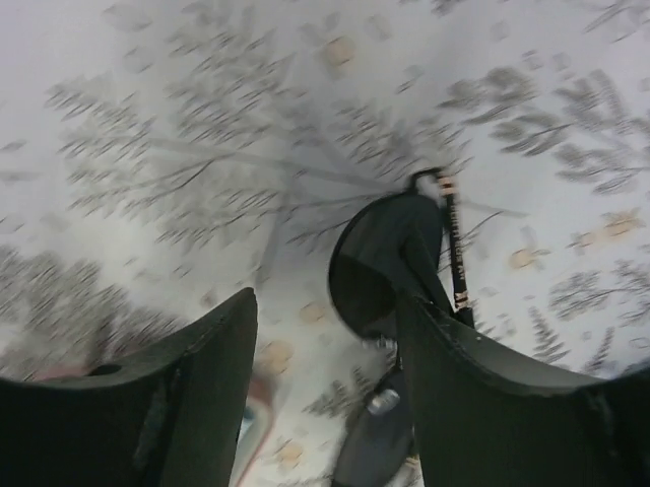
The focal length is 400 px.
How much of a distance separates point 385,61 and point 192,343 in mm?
103

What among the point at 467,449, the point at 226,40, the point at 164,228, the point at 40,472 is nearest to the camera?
the point at 40,472

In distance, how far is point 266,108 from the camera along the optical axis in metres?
0.130

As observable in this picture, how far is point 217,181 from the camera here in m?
0.138

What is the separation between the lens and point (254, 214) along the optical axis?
144 millimetres

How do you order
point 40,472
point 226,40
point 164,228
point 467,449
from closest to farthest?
point 40,472
point 467,449
point 226,40
point 164,228

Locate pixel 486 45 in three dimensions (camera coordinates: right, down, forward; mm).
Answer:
(52, -67, 129)

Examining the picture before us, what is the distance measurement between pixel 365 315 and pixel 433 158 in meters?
0.066

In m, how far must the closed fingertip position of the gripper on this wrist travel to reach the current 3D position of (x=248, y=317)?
0.029

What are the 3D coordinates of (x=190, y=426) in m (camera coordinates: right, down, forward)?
(-0.029, 0.037, 0.081)

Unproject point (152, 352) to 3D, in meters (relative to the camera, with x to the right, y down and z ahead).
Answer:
(-0.038, 0.023, 0.086)

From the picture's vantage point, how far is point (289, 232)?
0.148m

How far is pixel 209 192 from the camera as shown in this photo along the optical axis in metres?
0.139

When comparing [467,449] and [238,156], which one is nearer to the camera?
[467,449]

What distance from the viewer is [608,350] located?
0.186 m

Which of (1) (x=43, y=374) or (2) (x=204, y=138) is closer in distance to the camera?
(2) (x=204, y=138)

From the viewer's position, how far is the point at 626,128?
14.5 cm

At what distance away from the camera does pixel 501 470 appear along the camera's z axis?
0.064 m

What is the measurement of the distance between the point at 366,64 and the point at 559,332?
0.472 feet

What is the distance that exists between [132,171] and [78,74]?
0.106 ft

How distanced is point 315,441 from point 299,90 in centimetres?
15.8

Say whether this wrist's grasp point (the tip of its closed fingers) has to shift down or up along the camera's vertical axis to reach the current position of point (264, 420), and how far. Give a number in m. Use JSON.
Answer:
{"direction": "down", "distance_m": 0.059}

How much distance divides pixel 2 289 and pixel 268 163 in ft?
0.361

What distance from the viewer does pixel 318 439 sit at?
7.51 inches

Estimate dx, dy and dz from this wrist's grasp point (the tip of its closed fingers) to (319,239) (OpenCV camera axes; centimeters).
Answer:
(-0.2, -2.2, 0.1)

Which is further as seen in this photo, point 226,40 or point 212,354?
point 226,40

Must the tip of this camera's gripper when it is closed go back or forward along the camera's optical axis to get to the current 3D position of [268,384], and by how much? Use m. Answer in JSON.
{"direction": "forward", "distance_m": 0.025}
